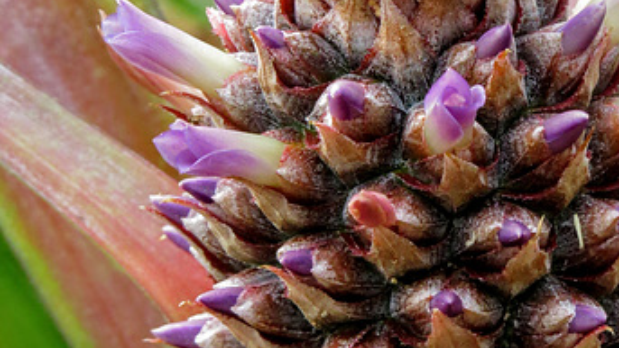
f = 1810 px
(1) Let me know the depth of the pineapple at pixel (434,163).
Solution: Approximately 24.5 cm
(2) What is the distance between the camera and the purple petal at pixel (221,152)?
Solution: Approximately 24.2 cm
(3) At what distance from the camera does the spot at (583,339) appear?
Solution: Approximately 24.5 cm
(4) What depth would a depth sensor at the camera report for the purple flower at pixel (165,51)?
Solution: Approximately 25.8 cm
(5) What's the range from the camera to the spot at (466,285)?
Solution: Approximately 24.6 cm
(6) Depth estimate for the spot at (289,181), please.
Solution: Approximately 24.9 cm
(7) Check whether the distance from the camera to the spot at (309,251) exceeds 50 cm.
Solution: No
